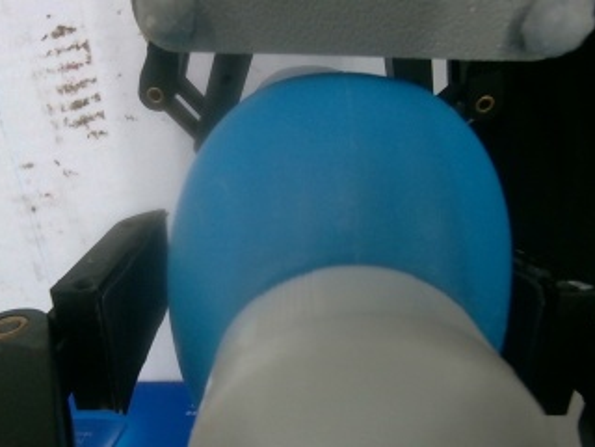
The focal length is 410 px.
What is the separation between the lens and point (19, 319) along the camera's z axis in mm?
66

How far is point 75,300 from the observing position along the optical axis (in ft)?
0.22

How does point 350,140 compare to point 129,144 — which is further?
point 129,144

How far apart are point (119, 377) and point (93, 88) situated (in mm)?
239

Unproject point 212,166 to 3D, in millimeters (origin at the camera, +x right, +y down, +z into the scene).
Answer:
(-16, -10, 73)

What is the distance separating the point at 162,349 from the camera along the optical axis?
308mm

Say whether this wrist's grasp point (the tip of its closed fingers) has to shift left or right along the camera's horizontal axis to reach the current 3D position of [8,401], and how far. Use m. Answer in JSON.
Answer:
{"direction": "left", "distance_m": 0.038}

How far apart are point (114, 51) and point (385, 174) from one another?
245 millimetres

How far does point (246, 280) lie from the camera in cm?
6.7

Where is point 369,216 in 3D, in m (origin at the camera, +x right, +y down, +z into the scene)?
(0.012, -0.001, 0.067)

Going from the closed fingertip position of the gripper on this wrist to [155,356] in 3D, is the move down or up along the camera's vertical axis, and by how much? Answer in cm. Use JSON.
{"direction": "down", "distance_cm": 9.8}

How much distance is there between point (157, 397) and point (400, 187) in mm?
293

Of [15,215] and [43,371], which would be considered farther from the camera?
[15,215]

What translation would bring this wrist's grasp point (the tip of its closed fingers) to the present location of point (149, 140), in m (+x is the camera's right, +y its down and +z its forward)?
(-0.100, -0.063, 0.150)

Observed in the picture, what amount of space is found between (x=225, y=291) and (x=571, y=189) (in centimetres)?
40.3

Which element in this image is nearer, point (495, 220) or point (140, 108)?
point (495, 220)

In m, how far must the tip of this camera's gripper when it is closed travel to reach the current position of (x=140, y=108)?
0.20

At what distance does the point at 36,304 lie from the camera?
0.30 meters

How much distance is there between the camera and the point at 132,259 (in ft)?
0.26

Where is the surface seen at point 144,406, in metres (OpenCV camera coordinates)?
(-0.113, 0.135, 0.288)

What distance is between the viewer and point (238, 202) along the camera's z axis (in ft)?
0.23

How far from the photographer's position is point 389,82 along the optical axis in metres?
0.08

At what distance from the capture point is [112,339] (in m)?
0.07

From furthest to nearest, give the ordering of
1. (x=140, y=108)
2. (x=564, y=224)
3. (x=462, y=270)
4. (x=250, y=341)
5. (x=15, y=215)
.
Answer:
(x=564, y=224) > (x=15, y=215) > (x=140, y=108) > (x=462, y=270) > (x=250, y=341)

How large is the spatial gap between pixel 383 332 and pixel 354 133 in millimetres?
36

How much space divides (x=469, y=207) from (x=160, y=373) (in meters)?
0.30

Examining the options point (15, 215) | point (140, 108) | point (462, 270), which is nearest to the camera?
point (462, 270)
